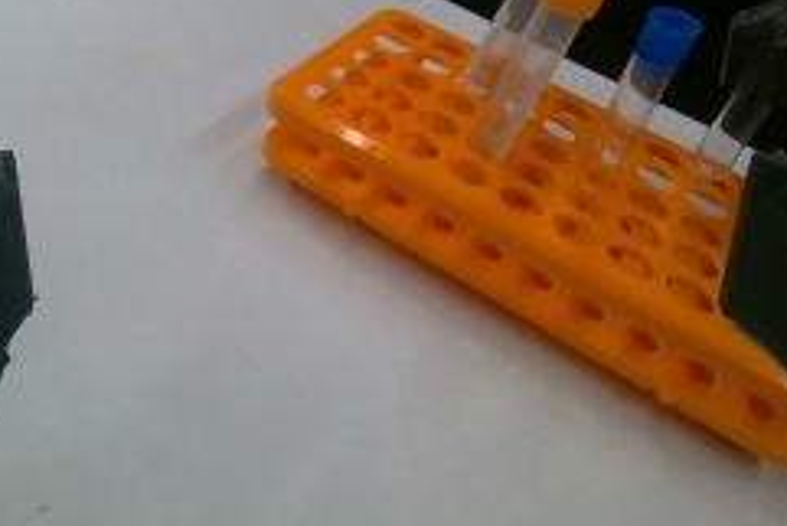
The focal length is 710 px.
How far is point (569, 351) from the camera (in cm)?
28.5
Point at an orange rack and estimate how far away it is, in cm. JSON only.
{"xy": [602, 259], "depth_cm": 25.7}
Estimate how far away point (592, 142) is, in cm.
31.9
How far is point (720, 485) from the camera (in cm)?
25.2
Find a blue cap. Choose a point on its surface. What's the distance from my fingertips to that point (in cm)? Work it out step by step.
Where the fingertips would meet: pixel (362, 175), depth ≈ 11.2 cm
Blue cap: pixel (674, 27), depth ≈ 23.2 cm
Forward = object depth - fingertip depth = 23.2 - 11.2 = 12.0 cm
Right of the fingertips ≈ 11.4 cm
Down from the fingertips ≈ -4.7 cm
Distance = sqrt(forward^2 + right^2 + down^2) = sqrt(12.0^2 + 11.4^2 + (-4.7)^2) = 17.2 cm
